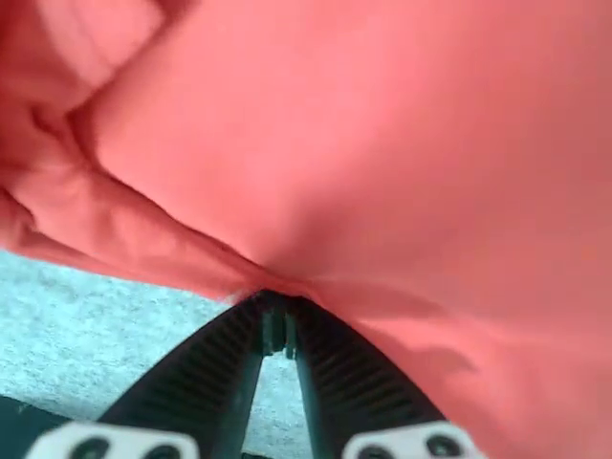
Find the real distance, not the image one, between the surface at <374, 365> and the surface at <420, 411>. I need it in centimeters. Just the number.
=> 1.6
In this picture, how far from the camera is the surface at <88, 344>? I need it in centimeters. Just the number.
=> 16.3
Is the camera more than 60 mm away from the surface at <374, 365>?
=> Yep.
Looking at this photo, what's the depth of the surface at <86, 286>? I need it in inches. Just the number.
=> 5.3
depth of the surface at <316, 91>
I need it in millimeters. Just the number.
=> 82
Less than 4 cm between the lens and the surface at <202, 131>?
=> Nope.
